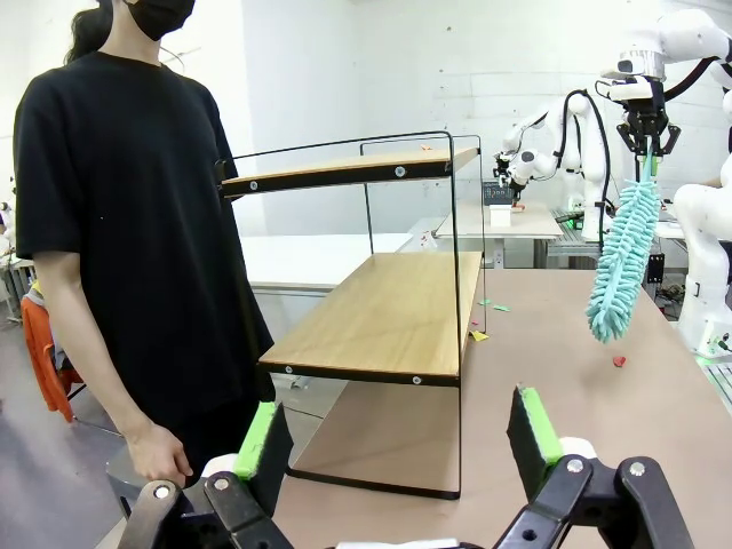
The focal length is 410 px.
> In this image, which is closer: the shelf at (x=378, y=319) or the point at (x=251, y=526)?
The point at (x=251, y=526) sits closer.
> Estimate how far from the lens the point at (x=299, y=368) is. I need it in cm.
Looks like 39.0cm.
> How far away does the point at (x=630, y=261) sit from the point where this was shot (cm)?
Looks like 51.5cm.
